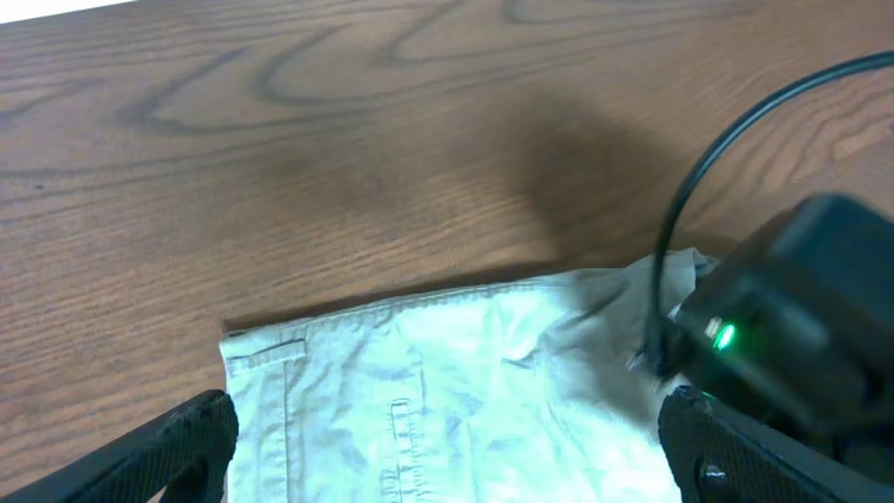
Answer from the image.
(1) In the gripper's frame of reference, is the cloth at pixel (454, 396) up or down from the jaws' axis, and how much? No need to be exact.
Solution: 15 cm down.
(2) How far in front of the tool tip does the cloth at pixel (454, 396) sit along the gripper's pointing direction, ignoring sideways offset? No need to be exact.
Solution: About 17 cm.
